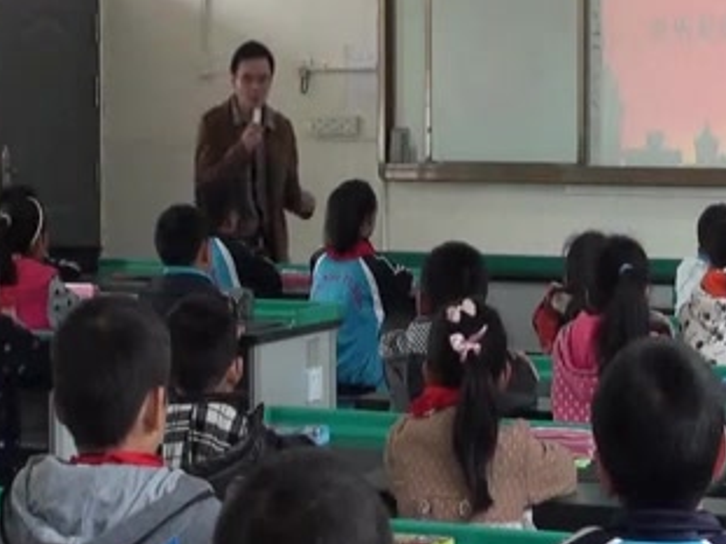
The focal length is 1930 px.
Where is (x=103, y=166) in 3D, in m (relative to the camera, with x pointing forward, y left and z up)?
(10.15, 1.33, 0.55)

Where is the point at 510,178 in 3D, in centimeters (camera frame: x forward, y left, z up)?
(906, -69, 44)

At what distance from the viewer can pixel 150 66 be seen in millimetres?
10000

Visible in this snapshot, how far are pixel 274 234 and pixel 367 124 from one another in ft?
6.44

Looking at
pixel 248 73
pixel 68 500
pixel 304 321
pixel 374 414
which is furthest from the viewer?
pixel 248 73

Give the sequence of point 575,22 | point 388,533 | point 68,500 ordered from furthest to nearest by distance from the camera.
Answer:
point 575,22 → point 68,500 → point 388,533

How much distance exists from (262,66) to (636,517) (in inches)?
212

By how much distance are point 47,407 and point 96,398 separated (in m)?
2.87

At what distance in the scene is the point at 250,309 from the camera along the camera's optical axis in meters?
5.54

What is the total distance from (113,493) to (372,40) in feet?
23.4

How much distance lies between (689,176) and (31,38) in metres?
3.34

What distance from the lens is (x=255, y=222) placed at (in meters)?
7.26

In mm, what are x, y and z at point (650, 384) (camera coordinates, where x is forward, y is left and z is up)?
(2103, -313, -123)

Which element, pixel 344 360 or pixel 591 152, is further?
pixel 591 152

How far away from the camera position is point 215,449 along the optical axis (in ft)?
10.4

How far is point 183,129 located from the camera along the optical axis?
9.92 m

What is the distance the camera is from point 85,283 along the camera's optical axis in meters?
6.19

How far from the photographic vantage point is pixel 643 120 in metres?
8.78

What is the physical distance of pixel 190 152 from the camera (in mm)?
9903

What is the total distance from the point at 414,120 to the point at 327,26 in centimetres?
67

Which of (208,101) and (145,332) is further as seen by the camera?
(208,101)

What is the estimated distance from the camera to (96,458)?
2.51m
